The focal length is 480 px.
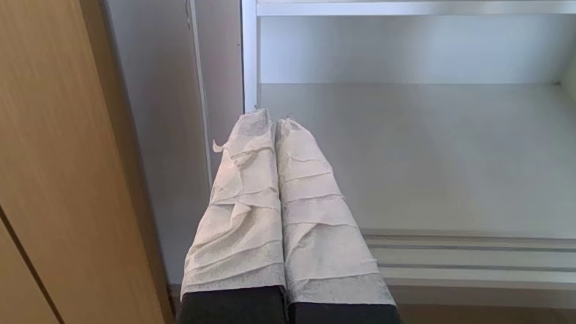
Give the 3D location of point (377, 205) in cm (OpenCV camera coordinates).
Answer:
(17.6, 8.7, 99.6)

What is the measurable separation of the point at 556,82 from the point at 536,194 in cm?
43.4

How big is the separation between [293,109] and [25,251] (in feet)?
2.46

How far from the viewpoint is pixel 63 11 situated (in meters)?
0.36

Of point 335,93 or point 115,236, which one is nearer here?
point 115,236

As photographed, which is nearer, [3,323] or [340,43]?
[3,323]

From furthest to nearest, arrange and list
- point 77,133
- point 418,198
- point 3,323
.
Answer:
point 418,198 → point 3,323 → point 77,133

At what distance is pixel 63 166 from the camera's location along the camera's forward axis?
18.59 inches

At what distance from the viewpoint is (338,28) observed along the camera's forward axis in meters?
1.19

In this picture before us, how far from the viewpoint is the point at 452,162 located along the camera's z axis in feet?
3.61

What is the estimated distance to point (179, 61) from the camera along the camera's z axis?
529mm

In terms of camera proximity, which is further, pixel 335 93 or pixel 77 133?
pixel 335 93

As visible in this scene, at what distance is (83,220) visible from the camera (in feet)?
1.75

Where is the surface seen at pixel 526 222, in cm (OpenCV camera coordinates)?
(45.5, 11.7, 99.0)

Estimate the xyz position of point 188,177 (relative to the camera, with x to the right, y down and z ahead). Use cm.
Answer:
(-14.0, 2.2, 65.5)

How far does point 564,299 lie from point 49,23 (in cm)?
97.1

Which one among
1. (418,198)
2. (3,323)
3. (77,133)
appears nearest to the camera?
(77,133)

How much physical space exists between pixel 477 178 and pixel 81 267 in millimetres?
821

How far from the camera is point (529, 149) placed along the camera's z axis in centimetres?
113.7

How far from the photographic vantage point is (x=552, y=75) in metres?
1.31

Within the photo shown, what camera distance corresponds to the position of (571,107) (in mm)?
1252

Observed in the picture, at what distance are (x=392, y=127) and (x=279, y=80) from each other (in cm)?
32.0

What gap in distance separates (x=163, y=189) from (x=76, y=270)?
0.523 ft
